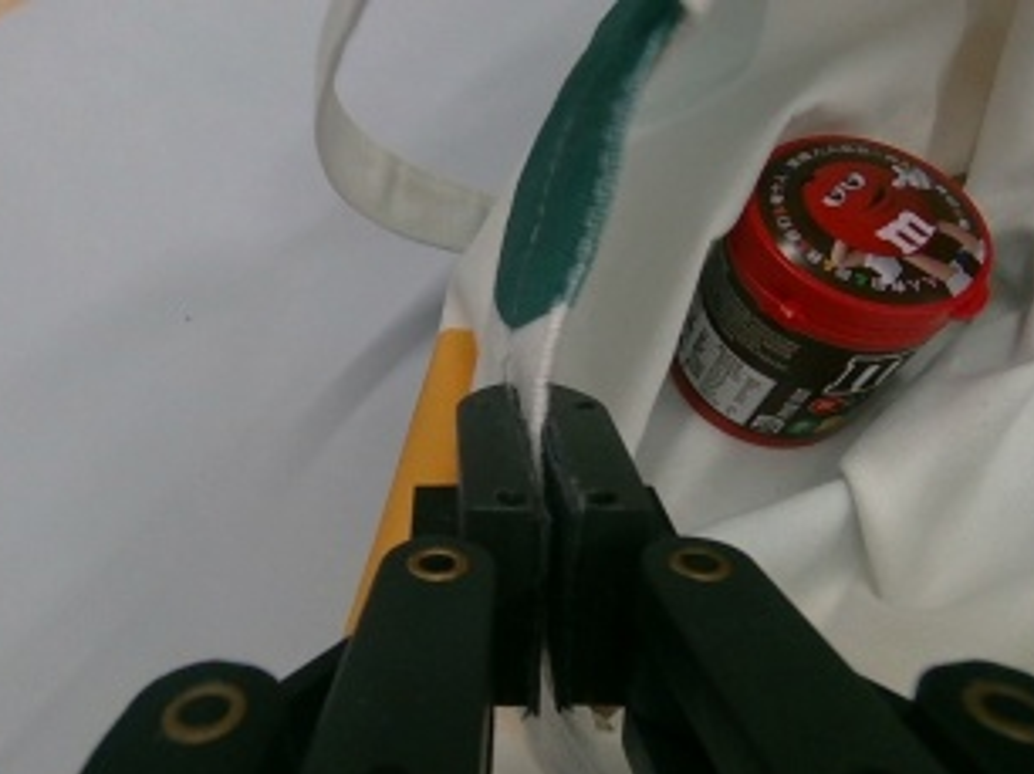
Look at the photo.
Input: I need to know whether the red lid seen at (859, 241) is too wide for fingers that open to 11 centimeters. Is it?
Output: no
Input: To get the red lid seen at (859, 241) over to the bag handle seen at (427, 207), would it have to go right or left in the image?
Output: left
